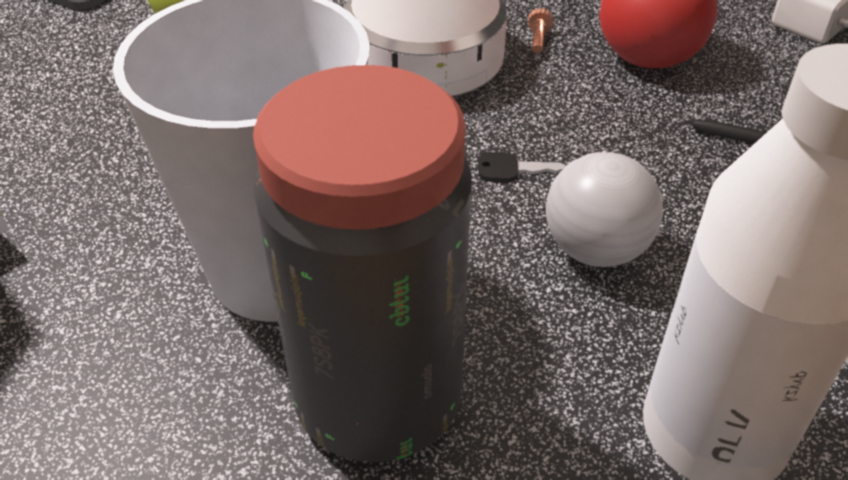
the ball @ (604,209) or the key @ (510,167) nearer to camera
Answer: ball
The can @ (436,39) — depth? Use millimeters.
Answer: 421
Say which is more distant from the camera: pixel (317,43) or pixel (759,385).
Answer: pixel (317,43)
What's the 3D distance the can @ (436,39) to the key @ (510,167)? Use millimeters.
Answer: 76
